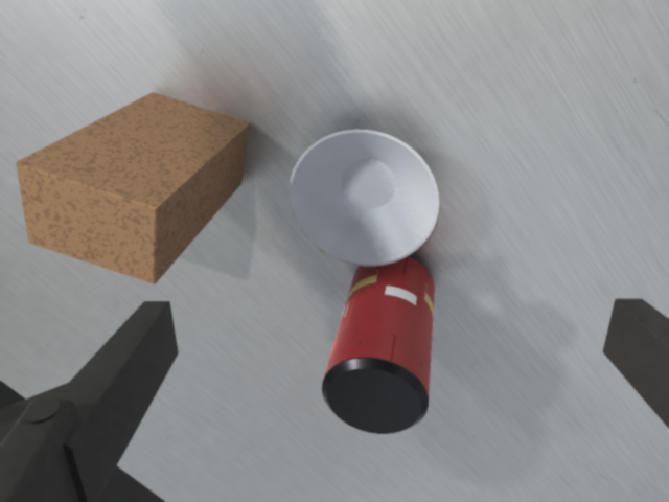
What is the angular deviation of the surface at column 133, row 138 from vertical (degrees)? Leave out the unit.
0
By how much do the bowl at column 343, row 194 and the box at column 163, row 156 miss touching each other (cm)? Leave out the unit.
4.2
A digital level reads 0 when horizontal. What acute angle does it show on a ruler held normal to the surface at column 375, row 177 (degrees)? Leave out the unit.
90
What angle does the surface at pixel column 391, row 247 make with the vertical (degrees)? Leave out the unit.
44
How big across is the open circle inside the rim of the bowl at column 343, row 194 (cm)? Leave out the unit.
9.7
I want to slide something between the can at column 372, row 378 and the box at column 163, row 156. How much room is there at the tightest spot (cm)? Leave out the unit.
11.2
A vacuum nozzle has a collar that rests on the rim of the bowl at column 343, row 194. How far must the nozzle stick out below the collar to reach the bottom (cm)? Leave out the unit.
3.0
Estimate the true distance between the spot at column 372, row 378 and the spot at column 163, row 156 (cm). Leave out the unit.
17.6
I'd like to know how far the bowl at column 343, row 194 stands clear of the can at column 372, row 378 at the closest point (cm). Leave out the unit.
0.8
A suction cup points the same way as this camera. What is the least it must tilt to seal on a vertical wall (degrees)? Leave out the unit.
55
